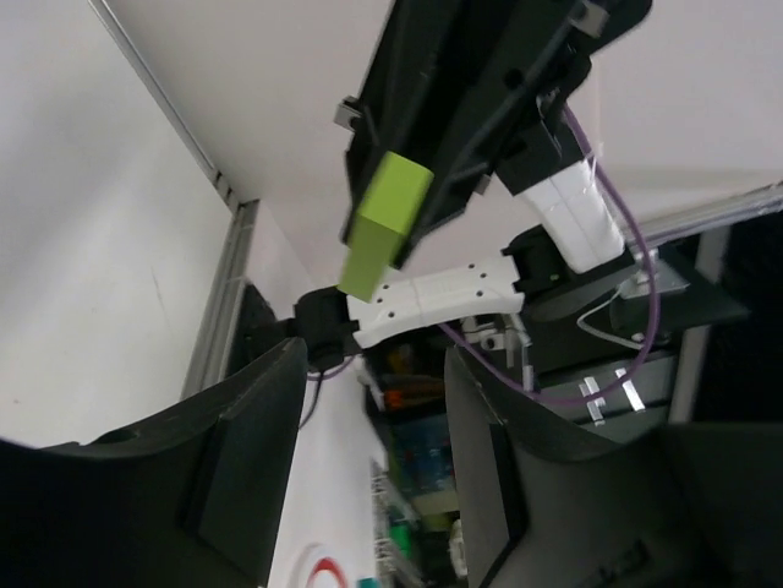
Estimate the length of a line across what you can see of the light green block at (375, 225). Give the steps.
Actual size ≈ 1.5 cm
Opposite edges: (356, 216), (404, 239)
Size in pixels = √((404 − 356)² + (239 − 216)²) = 53 px
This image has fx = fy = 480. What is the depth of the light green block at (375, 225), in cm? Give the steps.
Depth = focal length × actual size / size in pixels = 480 × 1.5 / 53 = 13.6 cm
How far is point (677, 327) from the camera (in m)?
0.854
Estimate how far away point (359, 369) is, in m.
1.054
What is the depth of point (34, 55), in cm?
39.7
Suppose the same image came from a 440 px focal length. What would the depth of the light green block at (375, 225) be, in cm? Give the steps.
Depth = focal length × actual size / size in pixels = 440 × 1.5 / 53 = 12.5 cm
